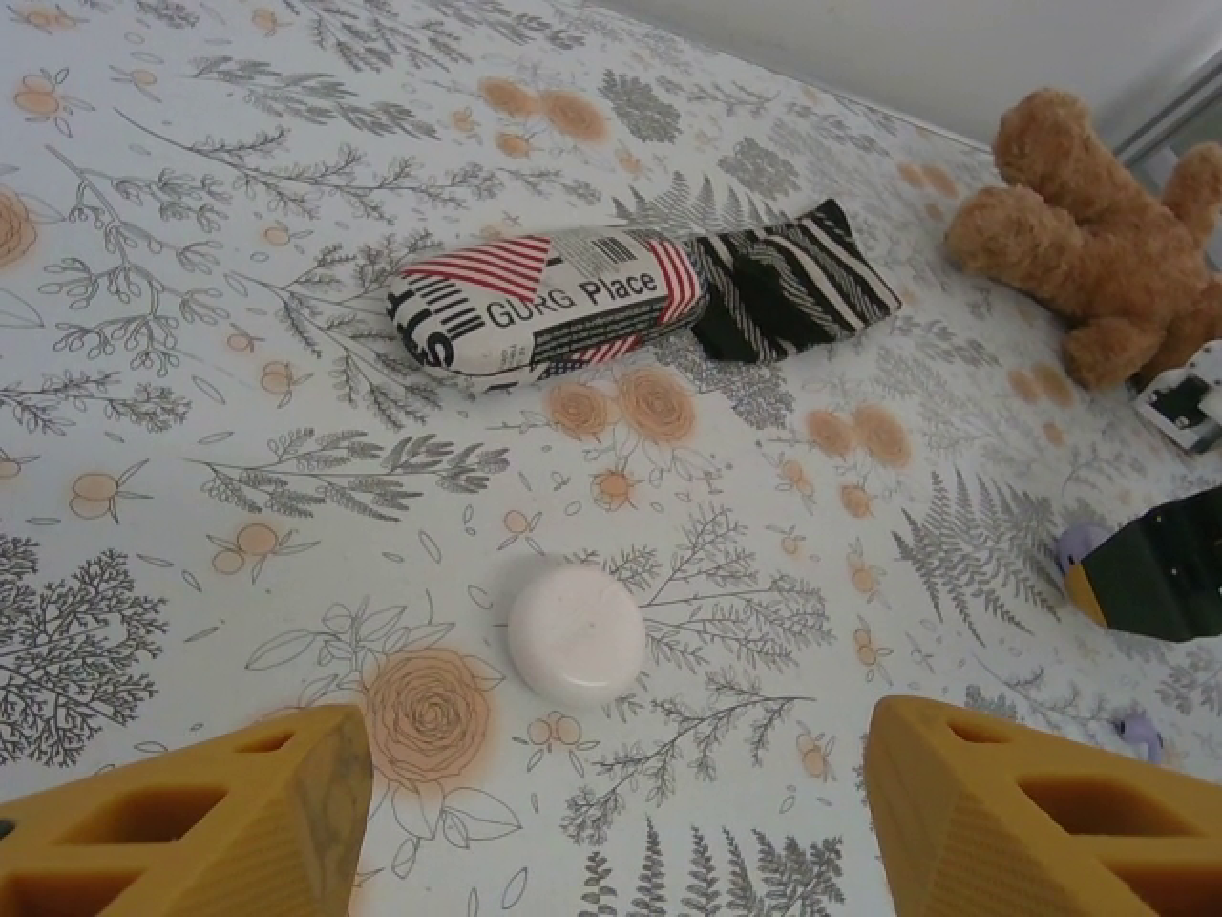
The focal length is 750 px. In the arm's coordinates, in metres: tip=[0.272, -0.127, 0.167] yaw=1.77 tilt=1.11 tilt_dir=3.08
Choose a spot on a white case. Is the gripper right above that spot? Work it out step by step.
White case: pixel (575, 633)
Going straight down, the gripper lands at: (369, 870)
Error right in the image ~ 0.052 m
Error up in the image ~ 0.071 m
Image right, in the arm's axes = (cos(yaw), sin(yaw)) = (cos(1.77), sin(1.77)) = (-0.198, 0.980)
Image up, in the arm's axes = (-sin(yaw), cos(yaw)) = (-0.980, -0.198)
Move = error right * image right + error up * image up = 0.052 * (-0.198, 0.980) + 0.071 * (-0.980, -0.198) = (-0.080, 0.037) m
New position = tip + move = (0.272, -0.127) + (-0.080, 0.037) = (0.192, -0.090) m
Distance to move = sqrt((-0.080)**2 + 0.037**2) = 0.088 m
Lined up (within 0.02 m)? 0.088 >= 0.02, so no
